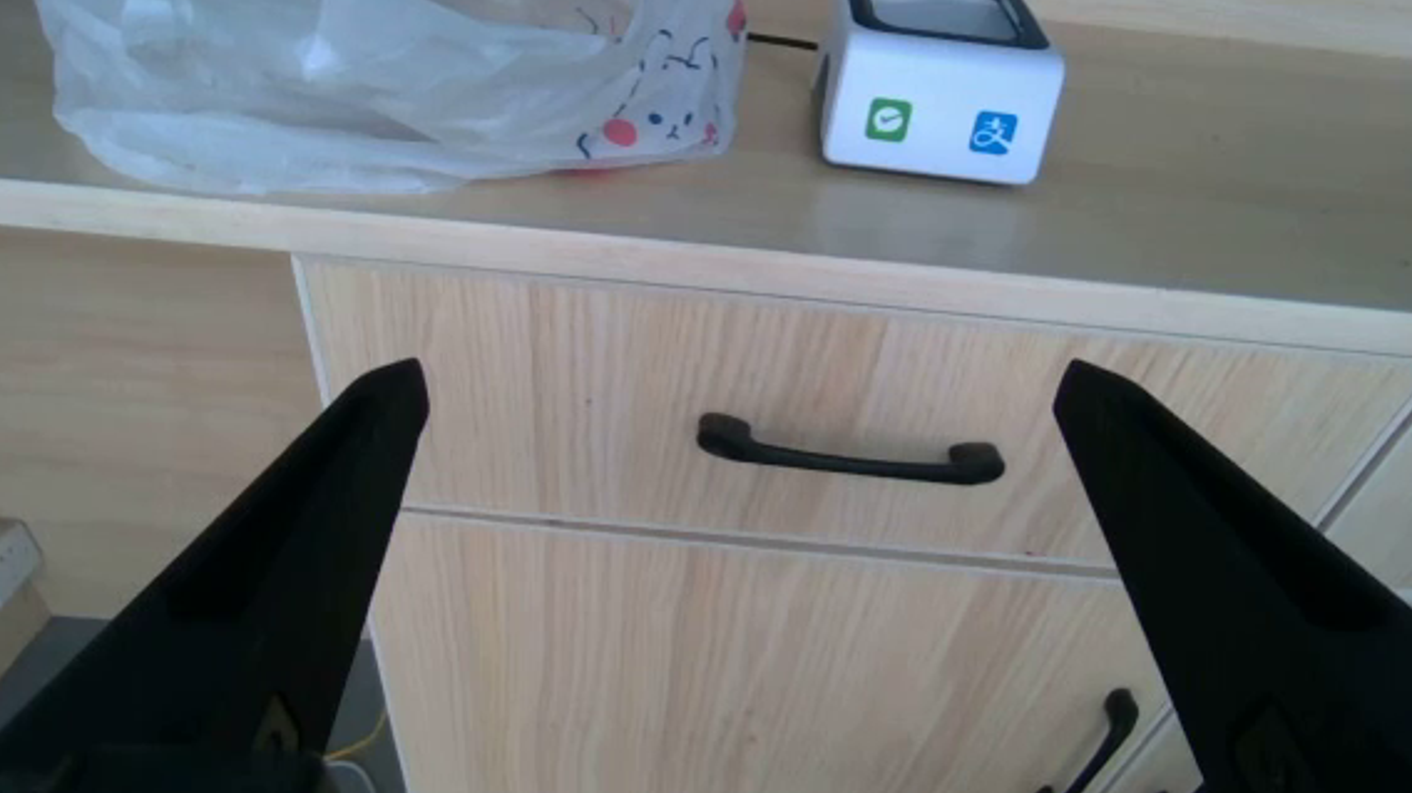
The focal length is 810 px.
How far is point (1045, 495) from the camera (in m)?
0.374
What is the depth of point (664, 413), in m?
0.346
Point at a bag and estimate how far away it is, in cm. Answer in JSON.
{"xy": [267, 70], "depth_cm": 26.0}
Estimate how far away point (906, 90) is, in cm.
33.2
